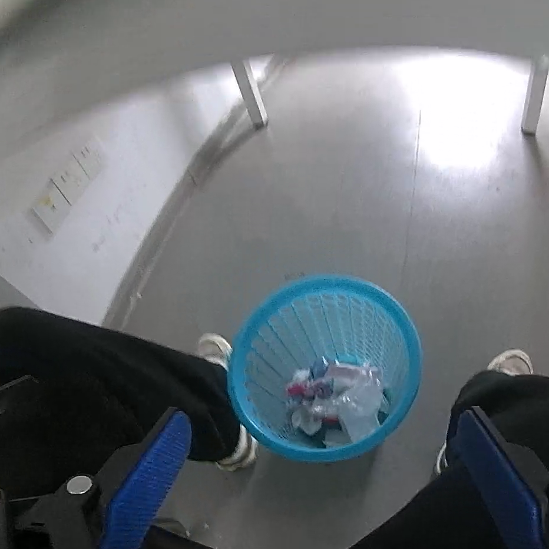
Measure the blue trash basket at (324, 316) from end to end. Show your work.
True size ≈ 26.2 cm
Edges: (230, 363), (420, 375)
Apparent size = √((420 - 230)² + (375 - 363)²) = 190 px
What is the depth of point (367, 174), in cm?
101.1
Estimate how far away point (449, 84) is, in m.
1.247
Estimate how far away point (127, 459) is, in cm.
8.0
